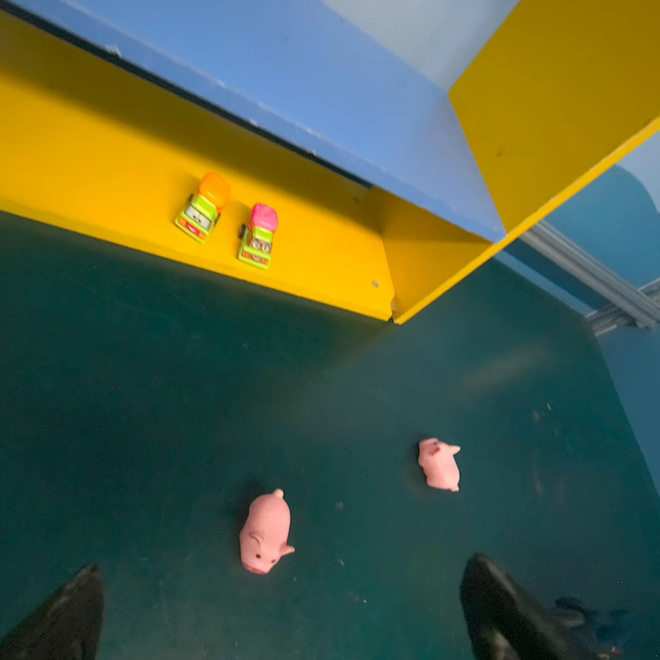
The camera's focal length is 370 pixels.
When a scanner sweeps this picture from top to bottom, does it reach the pink pig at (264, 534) later than the figurine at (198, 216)?
=> yes
Which is nearer to bumping into the bottom border of the picture: the figurine or the pink pig?
=> the pink pig
Pushing it away from the image centre, which direction does the figurine go: right or left?
=> left
In the picture, is moving to the figurine from the centre a move towards or away from the right edge?
=> away from
